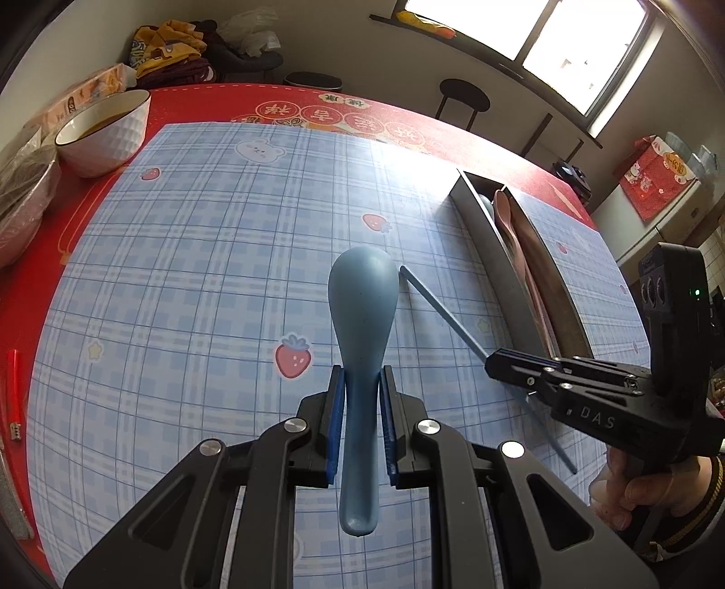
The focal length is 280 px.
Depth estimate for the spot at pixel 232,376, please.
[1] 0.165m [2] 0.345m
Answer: 1
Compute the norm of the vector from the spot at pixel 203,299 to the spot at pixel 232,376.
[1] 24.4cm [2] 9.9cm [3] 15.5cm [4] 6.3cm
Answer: 4
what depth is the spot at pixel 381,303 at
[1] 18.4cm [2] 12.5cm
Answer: 2
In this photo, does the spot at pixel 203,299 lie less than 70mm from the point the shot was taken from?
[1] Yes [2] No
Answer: 2
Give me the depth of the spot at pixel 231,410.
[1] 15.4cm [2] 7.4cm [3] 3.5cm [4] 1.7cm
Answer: 1
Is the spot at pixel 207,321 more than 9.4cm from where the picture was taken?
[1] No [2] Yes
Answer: 2
